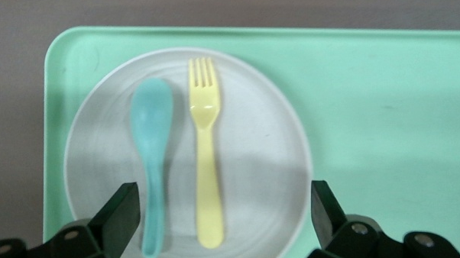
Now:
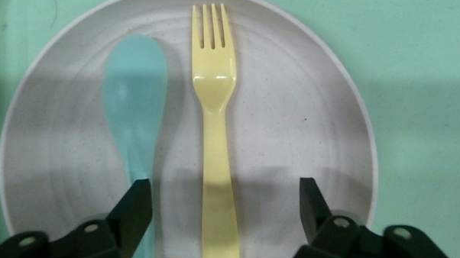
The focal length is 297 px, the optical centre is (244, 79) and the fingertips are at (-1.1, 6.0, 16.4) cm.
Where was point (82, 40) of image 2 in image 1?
[117, 82]
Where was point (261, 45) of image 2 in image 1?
[236, 84]
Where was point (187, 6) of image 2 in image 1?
[186, 58]
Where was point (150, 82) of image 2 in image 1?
[161, 109]
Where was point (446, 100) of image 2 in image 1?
[369, 121]
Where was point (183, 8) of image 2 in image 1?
[184, 59]
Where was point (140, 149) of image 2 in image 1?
[154, 154]
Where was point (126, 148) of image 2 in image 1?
[145, 153]
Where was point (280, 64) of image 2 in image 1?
[249, 97]
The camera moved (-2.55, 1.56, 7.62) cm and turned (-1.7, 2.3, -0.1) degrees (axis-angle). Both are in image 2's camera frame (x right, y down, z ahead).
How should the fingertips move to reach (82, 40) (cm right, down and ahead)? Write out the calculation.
Same point in image 1: (117, 82)
Lens distortion: small
With the camera's turn undone = (117, 82) rotated by (1.7, -2.3, 0.1) degrees = (103, 73)
Disparity in y = 73 - 40 = 33 px
Pixels from centre = 73 - 79 = -6 px
Depth = (focal length * move down - pixels from centre * move ahead) / disparity = (297 * 1.56 - (-6) * 7.62) / 33 = (463.32 - (-45.72)) / 33 = 509.04 / 33 = 15.4 cm
Right of the camera = (x - centre x) * depth / focal length = (82 - 244) * 15.4 / 297 = -8.4 cm
Down from the camera = (y - centre y) * depth / focal length = (40 - 79) * 15.4 / 297 = -2.0 cm
Offset = (right, down, depth) - fingertips = (-8.4, -2.0, 15.4) - (-1.1, 6.0, 16.4) = (-7.3, -8.0, -1.0) cm
Between the fingers? no
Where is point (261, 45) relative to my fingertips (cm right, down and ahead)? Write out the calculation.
Same point in image 1: (236, 84)
Lens distortion: small
With the camera's turn undone = (236, 84) rotated by (1.7, -2.3, 0.1) degrees = (224, 75)
Disparity in x = 224 - 261 = -37 px
Pixels from centre = 224 - 244 = -20 px
Depth = (focal length * move right - pixels from centre * move ahead) / disparity = (297 * (-2.55) - (-20) * 7.62) / (-37) = (-757.35 - (-152.4)) / (-37) = -604.95 / (-37) = 16.4 cm
Right of the camera = (x - centre x) * depth / focal length = (261 - 244) * 16.4 / 297 = 0.9 cm
Down from the camera = (y - centre y) * depth / focal length = (45 - 79) * 16.4 / 297 = -1.9 cm
Offset = (right, down, depth) - fingertips = (0.9, -1.9, 16.4) - (-1.1, 6.0, 16.4) = (2.0, -7.9, 0.0) cm
Between the fingers? no
